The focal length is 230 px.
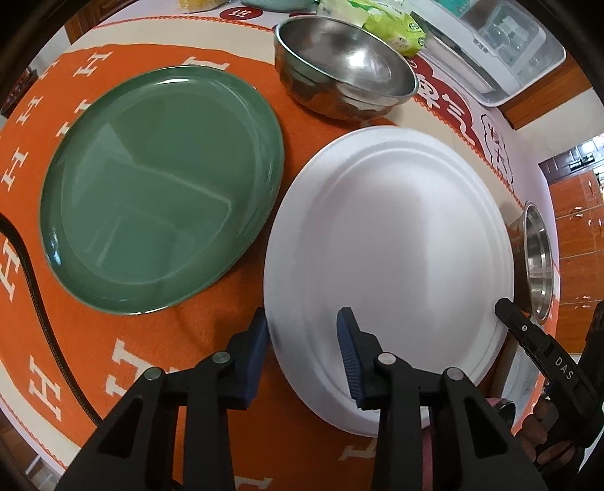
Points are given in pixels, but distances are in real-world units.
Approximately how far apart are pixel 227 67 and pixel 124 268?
181 mm

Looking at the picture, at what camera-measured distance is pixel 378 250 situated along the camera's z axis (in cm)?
14.3

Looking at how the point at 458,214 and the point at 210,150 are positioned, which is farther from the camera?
the point at 458,214

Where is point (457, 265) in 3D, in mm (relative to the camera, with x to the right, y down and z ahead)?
(128, 8, 158)

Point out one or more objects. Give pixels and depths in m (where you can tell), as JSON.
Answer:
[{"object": "large white plate", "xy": [392, 241], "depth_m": 0.147}, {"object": "black cable", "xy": [41, 321]}, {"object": "small steel bowl", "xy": [343, 79]}, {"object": "green plate", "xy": [158, 188], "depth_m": 0.118}]

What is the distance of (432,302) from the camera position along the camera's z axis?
0.150m

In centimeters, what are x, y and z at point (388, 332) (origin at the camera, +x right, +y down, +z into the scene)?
(5.8, 5.0, 13.9)

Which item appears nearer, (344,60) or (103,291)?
(103,291)

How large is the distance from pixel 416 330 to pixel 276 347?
100 millimetres

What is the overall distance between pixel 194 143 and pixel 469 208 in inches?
8.72

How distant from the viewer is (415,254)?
15.0cm

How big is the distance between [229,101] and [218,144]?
0.035m

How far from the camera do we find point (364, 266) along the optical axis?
140 mm

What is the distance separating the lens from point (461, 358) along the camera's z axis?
5.75 inches

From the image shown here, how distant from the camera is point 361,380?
70mm

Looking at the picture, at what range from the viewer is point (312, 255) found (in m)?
0.127

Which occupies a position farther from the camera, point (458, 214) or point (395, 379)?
point (458, 214)

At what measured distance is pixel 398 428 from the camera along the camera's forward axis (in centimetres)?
4.5
